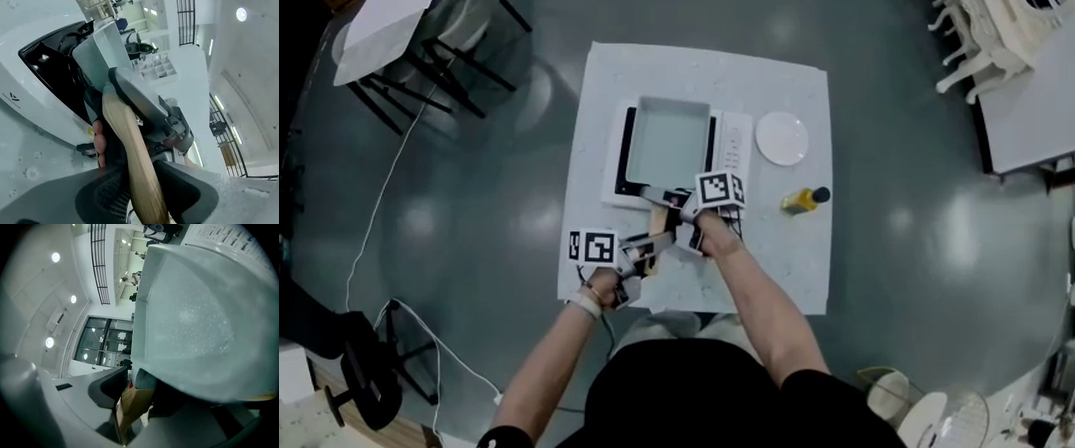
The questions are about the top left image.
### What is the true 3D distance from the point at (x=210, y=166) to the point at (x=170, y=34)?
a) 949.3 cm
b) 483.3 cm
b

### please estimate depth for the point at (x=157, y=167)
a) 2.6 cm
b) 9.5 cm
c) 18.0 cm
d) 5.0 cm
b

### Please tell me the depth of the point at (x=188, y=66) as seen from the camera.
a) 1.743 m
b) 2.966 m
b

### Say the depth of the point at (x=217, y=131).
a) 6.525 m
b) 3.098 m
b

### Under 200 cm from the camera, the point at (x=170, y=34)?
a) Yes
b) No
b

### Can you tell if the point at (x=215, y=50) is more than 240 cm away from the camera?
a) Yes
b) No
a

